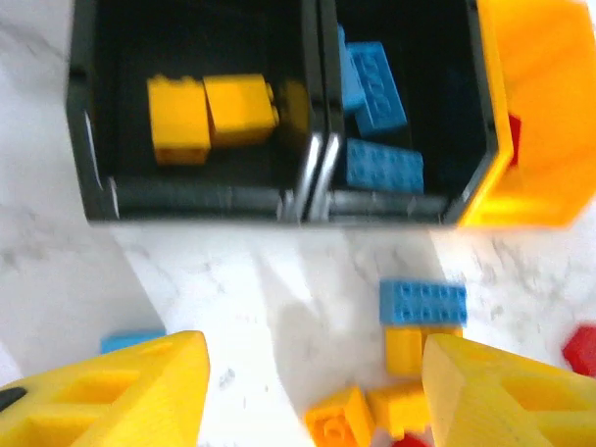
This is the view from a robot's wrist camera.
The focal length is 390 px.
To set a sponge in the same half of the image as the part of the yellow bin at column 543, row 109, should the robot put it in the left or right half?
Right
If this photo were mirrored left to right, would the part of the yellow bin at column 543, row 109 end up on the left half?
Yes
